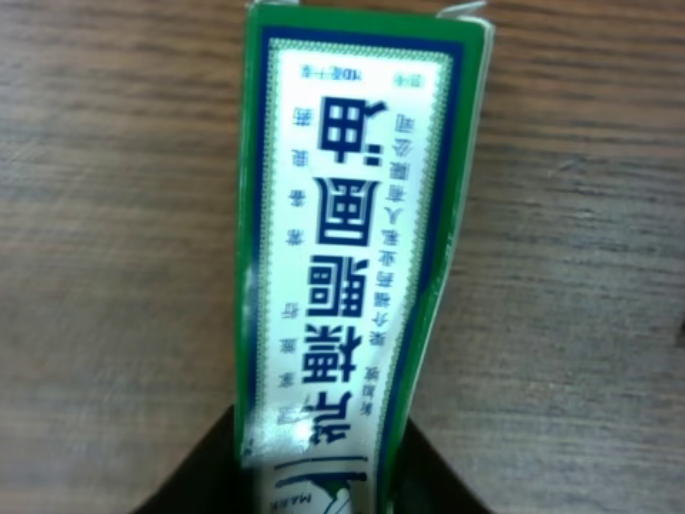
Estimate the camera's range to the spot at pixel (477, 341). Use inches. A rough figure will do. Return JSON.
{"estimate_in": 4}
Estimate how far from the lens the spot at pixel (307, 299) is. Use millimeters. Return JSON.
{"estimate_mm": 70}
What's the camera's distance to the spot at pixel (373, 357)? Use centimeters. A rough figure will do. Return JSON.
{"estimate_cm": 7}
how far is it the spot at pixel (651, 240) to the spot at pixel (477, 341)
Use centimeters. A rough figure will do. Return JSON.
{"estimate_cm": 4}
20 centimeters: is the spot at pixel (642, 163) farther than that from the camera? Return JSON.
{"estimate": false}
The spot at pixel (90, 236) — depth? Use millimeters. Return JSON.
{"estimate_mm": 89}
